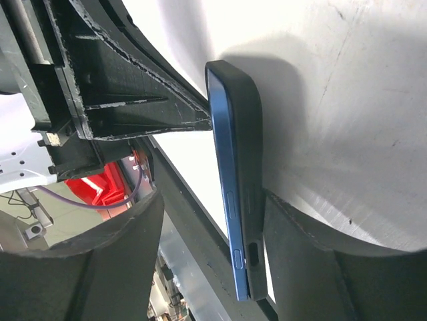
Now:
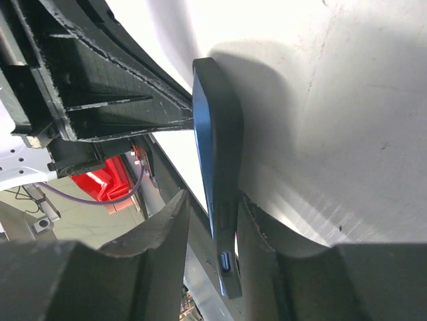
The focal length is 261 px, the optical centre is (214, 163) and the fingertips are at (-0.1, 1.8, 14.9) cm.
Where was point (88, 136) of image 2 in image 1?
[104, 134]
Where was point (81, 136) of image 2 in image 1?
[97, 134]
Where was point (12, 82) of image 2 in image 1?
[36, 80]
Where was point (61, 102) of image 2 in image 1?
[81, 101]
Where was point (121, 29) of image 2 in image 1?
[139, 33]
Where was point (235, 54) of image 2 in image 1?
[250, 55]
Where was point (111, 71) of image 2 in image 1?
[129, 72]
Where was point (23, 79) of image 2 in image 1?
[47, 78]
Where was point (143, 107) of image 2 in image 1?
[158, 108]
